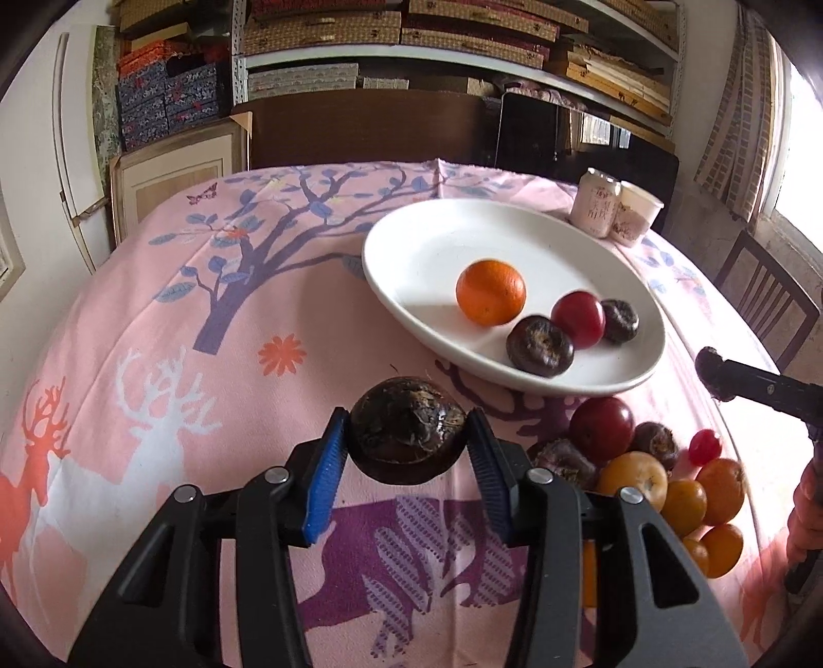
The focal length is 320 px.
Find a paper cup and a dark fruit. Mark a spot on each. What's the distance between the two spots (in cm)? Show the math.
Paper cup: pixel (638, 207), depth ≈ 32.1 cm
Dark fruit: pixel (407, 425), depth ≈ 9.9 cm
Offset across the image ≈ 38.1 cm
Depth offset = 32.1 − 9.9 = 22.2 cm
Total distance = √(offset across the image² + depth offset²) = √(38.1² + 22.2²) = 44.1 cm
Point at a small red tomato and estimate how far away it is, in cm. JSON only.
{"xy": [578, 314], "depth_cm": 18.1}
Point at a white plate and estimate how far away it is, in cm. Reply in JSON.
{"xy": [415, 254], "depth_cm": 26.4}
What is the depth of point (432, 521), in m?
0.129
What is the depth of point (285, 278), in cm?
24.5
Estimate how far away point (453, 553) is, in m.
0.117
